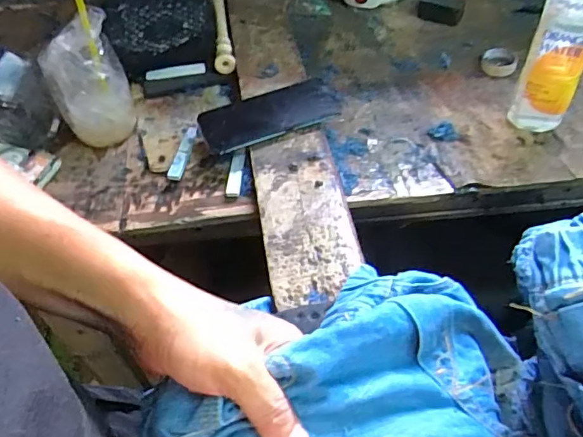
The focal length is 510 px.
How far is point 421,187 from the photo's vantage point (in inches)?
23.03

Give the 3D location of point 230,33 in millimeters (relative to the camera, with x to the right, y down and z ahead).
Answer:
(-91, -278, 757)

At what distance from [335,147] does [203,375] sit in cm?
40.2

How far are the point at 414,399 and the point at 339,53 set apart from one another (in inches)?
22.31

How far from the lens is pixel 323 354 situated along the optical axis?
0.982 feet

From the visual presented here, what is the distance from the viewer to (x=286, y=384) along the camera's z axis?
29.7 centimetres

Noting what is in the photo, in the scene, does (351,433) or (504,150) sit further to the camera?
(504,150)

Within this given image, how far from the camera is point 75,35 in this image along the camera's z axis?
0.573 m

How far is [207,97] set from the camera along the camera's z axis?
702mm

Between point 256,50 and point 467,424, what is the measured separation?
0.564 meters

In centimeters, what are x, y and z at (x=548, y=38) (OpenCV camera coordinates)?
(27.5, -19.2, 54.0)

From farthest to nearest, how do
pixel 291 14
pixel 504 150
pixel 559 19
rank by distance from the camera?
1. pixel 291 14
2. pixel 504 150
3. pixel 559 19

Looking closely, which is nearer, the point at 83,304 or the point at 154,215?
the point at 83,304

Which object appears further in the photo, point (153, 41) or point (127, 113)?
point (153, 41)

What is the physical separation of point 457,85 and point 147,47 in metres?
0.448

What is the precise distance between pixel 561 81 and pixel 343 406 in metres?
0.465

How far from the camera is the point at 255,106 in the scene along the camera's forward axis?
2.055ft

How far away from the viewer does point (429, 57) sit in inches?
29.26

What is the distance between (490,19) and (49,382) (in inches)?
31.91

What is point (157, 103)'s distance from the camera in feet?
2.303

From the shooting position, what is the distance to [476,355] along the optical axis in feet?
1.318

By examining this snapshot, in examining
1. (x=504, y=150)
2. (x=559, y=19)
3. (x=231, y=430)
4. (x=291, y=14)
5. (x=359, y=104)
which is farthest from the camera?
(x=291, y=14)

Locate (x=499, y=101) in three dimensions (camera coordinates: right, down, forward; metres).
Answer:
(0.278, -0.157, 0.673)
